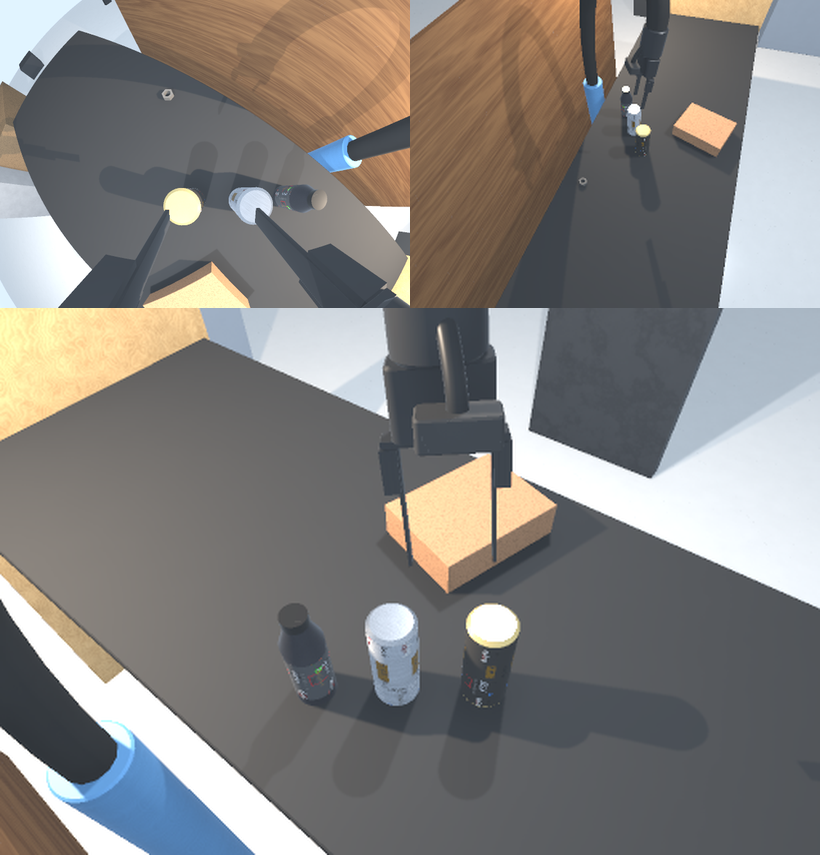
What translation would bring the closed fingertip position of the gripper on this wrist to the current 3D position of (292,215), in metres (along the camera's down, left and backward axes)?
(0.090, -0.193, -0.207)

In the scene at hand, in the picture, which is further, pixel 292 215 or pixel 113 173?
pixel 113 173

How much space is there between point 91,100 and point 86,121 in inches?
2.77

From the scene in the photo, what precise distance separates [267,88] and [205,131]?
0.44 m

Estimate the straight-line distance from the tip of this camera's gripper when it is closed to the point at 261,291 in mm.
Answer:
353

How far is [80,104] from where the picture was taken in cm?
42.3

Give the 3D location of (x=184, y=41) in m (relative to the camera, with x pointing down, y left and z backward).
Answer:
(-0.543, 0.100, -0.689)

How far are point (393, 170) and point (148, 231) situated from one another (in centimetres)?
93.0

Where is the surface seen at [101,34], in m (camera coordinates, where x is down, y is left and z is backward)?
(-1.449, 1.254, -1.436)

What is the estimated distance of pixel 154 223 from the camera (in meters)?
0.34

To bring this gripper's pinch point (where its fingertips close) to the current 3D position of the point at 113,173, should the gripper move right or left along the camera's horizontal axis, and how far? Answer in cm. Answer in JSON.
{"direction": "left", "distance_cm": 23.0}

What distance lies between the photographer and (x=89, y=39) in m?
0.50

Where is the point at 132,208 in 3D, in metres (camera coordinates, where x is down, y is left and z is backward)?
(0.127, 0.168, -0.354)

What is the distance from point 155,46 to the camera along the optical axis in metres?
0.88

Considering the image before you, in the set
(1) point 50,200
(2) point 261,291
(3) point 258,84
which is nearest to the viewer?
(2) point 261,291

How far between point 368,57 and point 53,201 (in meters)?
0.97

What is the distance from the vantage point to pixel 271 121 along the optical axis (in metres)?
0.86

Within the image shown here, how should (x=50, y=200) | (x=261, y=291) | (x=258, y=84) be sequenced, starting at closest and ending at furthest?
(x=261, y=291) → (x=50, y=200) → (x=258, y=84)

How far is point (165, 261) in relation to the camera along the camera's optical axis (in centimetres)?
32.5

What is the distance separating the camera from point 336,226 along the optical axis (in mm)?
315

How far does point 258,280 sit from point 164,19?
39.66 inches

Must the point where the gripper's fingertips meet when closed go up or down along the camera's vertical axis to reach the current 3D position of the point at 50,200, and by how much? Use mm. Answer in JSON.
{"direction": "down", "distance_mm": 99}

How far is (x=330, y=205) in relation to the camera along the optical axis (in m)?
0.33

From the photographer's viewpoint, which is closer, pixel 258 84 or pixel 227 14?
pixel 227 14

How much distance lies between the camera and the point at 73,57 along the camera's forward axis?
48.2 cm

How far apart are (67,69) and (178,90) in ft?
1.74

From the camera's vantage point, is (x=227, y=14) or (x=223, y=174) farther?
(x=227, y=14)
